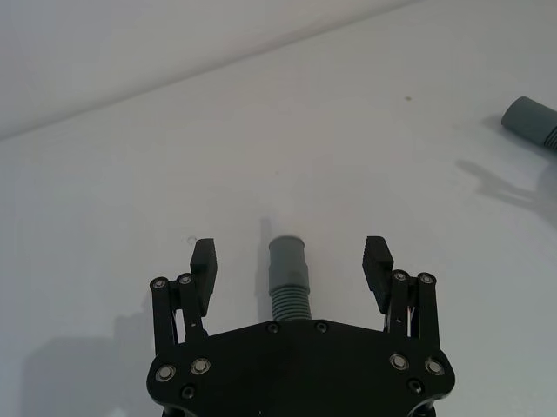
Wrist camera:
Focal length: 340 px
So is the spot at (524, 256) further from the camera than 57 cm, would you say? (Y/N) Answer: N
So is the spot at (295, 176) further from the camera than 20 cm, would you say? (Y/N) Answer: Y
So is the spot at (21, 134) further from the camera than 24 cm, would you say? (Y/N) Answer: Y
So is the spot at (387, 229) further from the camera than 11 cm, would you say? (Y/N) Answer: Y
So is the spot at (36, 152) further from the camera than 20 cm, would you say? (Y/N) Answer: Y
